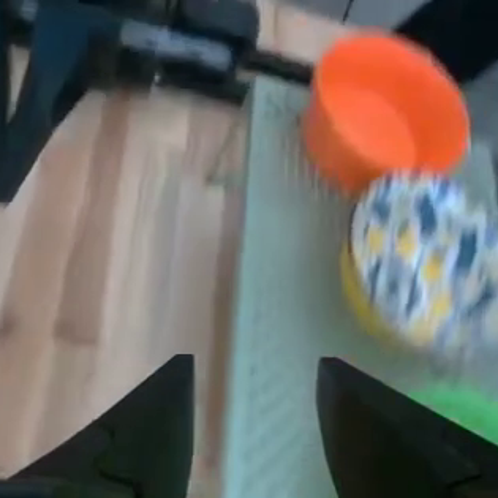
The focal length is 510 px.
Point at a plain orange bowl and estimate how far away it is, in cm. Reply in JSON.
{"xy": [386, 117], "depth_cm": 38.5}
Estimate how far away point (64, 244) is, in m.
0.442
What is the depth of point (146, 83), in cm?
51.0
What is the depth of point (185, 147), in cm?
51.4
